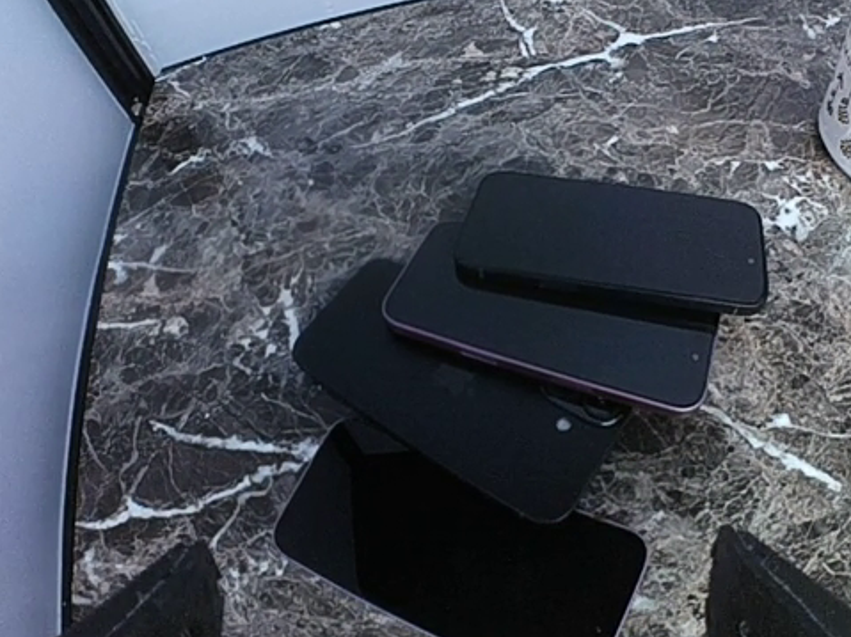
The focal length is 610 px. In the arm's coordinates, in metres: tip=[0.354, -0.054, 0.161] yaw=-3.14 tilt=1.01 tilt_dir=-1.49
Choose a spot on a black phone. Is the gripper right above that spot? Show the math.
Black phone: pixel (523, 593)
Spot straight below the gripper: (510, 599)
Offset right in the image ≈ 0.005 m
Offset up in the image ≈ 0.002 m
Image right, in the arm's axes = (cos(yaw), sin(yaw)) = (cos(-3.14), sin(-3.14)) = (-1.000, -0.002)
Image up, in the arm's axes = (-sin(yaw), cos(yaw)) = (0.002, -1.000)
Move = offset right · image right + offset up · image up = 0.005 · (-1.000, -0.002) + 0.002 · (0.002, -1.000) = (-0.005, -0.002) m
Goal = tip + move = (0.354, -0.054) + (-0.005, -0.002) = (0.349, -0.056) m
Distance to move = √((-0.005)² + (-0.002)²) = 0.005 m
Lined up (within 0.02 m)? 0.005 < 0.02, so yes
